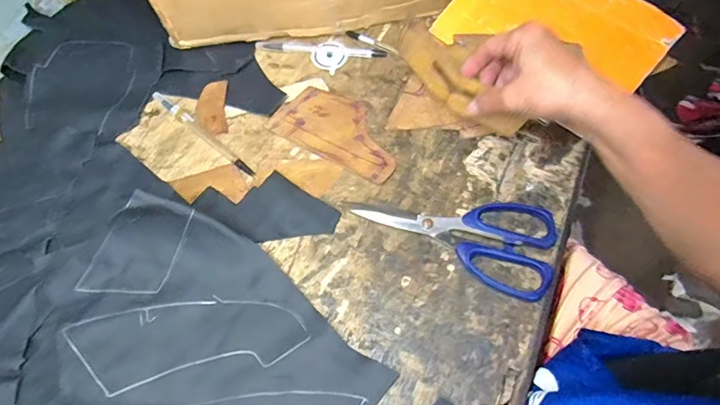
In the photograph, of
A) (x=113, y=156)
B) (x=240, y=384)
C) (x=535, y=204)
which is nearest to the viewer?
(x=240, y=384)

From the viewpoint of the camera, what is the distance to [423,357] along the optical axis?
36.1cm

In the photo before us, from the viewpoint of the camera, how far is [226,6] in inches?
17.89

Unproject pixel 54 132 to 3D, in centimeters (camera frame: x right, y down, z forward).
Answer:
(-31.5, -7.2, 46.5)

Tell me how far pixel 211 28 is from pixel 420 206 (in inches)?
11.41

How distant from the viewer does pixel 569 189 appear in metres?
0.423

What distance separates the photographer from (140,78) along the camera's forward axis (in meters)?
0.495

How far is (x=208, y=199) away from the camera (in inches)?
16.93

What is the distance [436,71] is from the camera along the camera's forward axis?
0.421 metres

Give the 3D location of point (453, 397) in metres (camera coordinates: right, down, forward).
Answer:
(0.072, 0.150, 0.346)

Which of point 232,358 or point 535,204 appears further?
point 535,204

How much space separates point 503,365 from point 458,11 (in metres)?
0.348

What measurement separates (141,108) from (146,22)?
0.119 m

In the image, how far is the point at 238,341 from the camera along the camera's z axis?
0.371 m

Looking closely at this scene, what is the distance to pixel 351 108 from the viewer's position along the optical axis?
471 millimetres

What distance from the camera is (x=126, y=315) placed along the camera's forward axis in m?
0.378

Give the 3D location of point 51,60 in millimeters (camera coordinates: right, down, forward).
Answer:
(-343, -158, 501)

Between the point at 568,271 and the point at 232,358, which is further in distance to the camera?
the point at 568,271

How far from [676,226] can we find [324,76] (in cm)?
35.2

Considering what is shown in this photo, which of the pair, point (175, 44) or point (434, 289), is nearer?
point (434, 289)

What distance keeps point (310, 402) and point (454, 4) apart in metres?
0.408

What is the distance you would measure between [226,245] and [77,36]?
0.339 m

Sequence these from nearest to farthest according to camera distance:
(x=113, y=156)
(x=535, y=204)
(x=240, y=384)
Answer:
(x=240, y=384), (x=535, y=204), (x=113, y=156)
